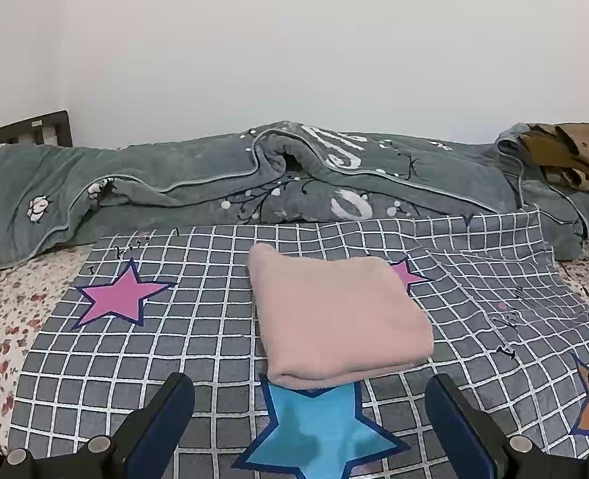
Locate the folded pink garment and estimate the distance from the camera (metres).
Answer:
(341,318), 0.360 metres

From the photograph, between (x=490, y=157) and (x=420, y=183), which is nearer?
(x=420, y=183)

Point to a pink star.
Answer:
(407, 275)

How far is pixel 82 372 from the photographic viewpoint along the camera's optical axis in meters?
0.32

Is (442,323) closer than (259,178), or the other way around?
(442,323)

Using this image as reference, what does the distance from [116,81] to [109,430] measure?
1139 mm

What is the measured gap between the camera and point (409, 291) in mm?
512

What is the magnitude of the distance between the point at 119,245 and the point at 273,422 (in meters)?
0.48

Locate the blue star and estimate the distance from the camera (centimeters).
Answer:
(322, 442), 27.2 centimeters

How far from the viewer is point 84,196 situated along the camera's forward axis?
59.8 centimetres

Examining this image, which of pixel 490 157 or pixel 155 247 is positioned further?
pixel 490 157

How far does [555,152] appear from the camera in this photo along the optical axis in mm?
595

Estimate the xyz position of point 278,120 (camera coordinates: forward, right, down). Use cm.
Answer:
(101.9, -5.3, -39.3)

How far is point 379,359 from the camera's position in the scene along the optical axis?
31.7 cm

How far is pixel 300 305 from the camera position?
37.6cm

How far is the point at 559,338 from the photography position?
35.9 cm

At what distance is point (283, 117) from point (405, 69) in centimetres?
43.2

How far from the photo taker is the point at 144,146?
0.81m

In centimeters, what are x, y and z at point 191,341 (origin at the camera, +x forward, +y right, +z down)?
(38.3, -13.2, 12.5)

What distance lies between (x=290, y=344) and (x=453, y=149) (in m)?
0.89
